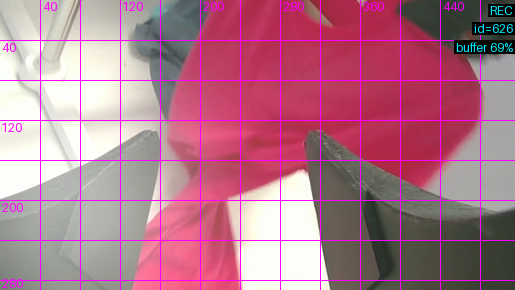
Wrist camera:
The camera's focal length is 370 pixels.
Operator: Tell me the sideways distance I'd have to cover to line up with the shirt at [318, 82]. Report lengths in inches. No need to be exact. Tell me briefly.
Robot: Probably 4 inches to the right.
